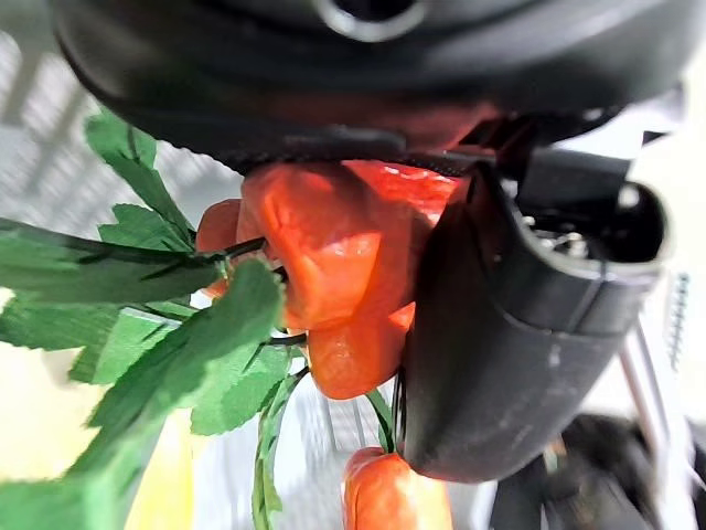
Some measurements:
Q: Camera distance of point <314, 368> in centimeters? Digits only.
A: 7.8
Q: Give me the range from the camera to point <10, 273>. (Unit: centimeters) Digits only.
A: 6.8
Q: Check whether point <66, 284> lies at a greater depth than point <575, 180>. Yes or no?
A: Yes.
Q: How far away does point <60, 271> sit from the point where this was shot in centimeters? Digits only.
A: 7.2
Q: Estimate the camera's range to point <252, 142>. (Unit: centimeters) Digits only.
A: 5.7
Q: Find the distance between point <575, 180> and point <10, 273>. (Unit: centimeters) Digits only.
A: 10.8
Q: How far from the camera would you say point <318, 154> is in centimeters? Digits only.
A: 6.1
